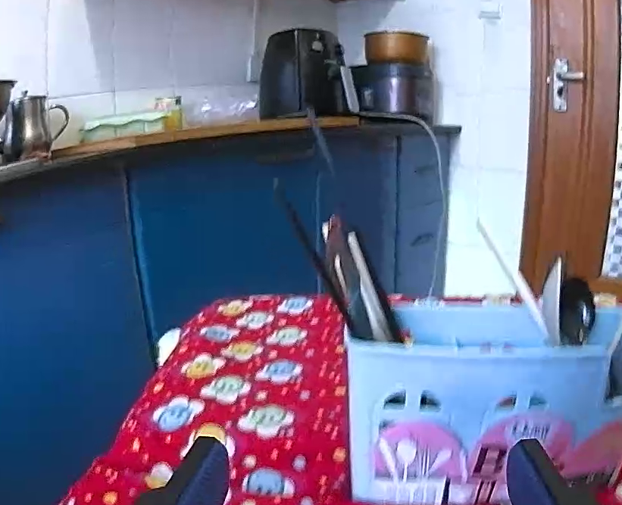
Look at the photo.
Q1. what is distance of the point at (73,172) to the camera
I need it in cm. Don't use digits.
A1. Sixty-two centimetres

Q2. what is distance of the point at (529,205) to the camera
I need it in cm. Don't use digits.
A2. One hundred forty-eight centimetres

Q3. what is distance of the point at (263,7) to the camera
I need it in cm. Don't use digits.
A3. One hundred forty-eight centimetres

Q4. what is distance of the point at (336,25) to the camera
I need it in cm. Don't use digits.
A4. One hundred seventy-nine centimetres

